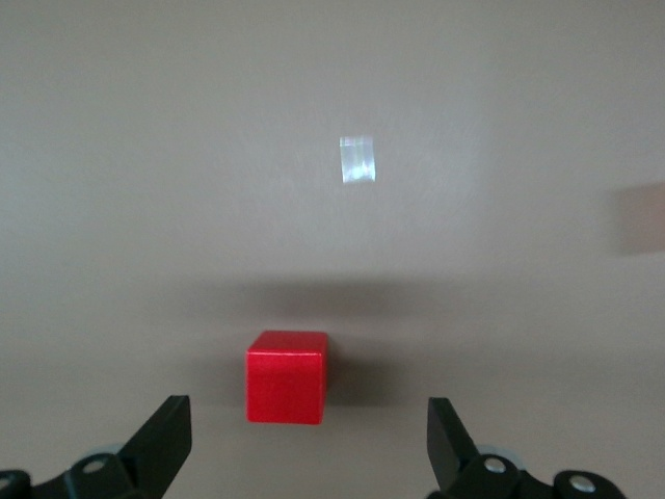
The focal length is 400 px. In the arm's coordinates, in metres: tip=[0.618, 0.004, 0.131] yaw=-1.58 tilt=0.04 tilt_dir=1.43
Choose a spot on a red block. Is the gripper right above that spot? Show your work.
Red block: at (285, 359)
Spot straight below the gripper: (329, 320)
Error right in the image ≈ -0.026 m
Error up in the image ≈ -0.012 m
Image right, in the arm's axes = (cos(yaw), sin(yaw)) = (cos(-1.58), sin(-1.58)) = (-0.009, -1.000)
Image up, in the arm's axes = (-sin(yaw), cos(yaw)) = (1.000, -0.009)
Move = error right × image right + error up × image up = -0.026 × (-0.009, -1.000) + (-0.012) × (1.000, -0.009) = (-0.012, 0.026) m
Target = tip + move = (0.618, 0.004) + (-0.012, 0.026) = (0.606, 0.030) m
Length of the move = √((-0.012)² + 0.026²) = 0.029 m
Lined up (within 0.02 m)? 0.029 ≥ 0.02, so no
